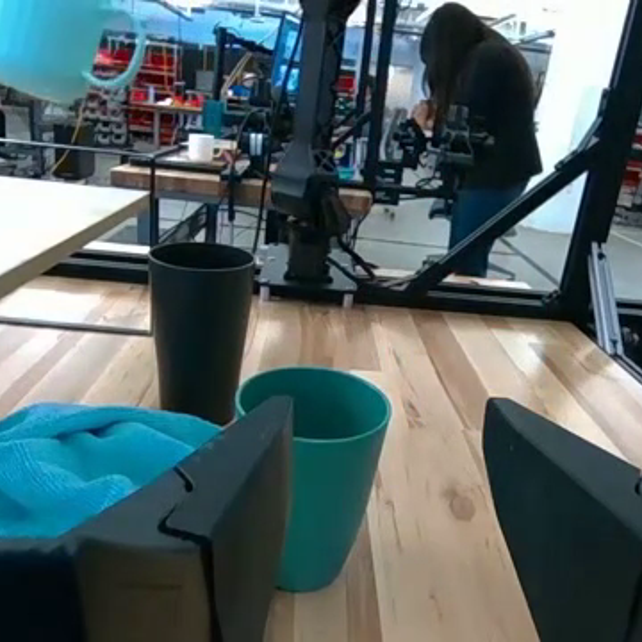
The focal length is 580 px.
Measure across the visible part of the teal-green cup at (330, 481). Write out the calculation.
Real size: about 10.4 cm
Edges: (304, 367), (347, 555)
Size in the image = sqrt((347 - 304)^2 + (555 - 367)^2) = 193 px
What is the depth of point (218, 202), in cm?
173.8
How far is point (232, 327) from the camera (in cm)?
42.2
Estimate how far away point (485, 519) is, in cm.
37.8
